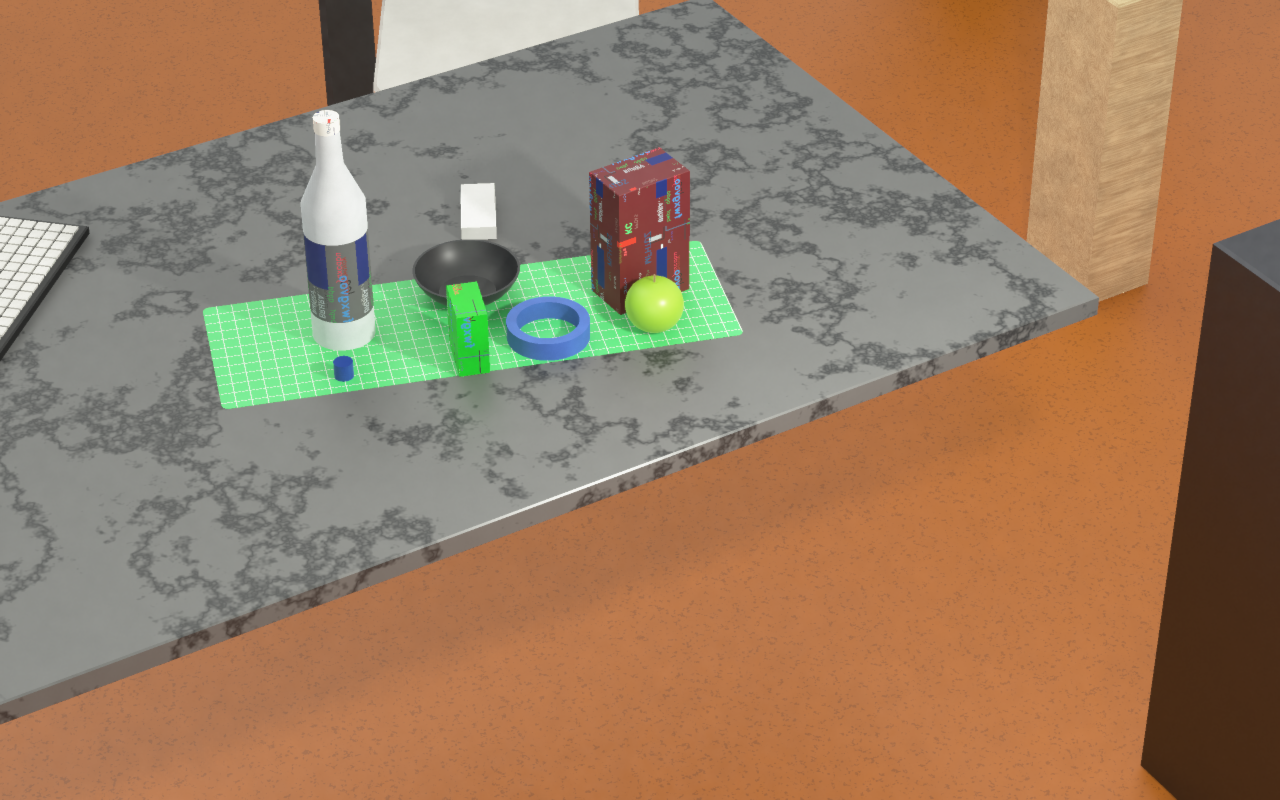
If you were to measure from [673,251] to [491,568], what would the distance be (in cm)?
102.2

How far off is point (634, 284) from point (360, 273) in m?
0.328

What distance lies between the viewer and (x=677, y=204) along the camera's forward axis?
3.336 m

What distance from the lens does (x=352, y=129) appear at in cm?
373.5

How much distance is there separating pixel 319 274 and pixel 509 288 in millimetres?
245

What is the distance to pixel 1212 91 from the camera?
5.403 meters

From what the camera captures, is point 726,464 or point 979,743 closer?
point 979,743

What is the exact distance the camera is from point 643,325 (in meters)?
3.319

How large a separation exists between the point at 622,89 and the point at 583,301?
1.699ft

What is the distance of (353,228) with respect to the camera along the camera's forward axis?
3229 millimetres

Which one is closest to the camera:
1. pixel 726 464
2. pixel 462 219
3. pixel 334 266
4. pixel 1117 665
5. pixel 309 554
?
pixel 309 554

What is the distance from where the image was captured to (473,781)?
12.735 ft

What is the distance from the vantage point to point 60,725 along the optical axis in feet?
13.054

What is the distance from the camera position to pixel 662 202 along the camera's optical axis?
3320 millimetres

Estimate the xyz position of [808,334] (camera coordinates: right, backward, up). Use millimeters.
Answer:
(203, -3343, 79)

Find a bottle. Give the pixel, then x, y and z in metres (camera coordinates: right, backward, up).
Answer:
(336, 245), at (-0.354, -3.232, 0.180)

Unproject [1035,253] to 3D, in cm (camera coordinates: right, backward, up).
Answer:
(49.6, -348.1, 18.4)

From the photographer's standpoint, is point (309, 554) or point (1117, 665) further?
point (1117, 665)
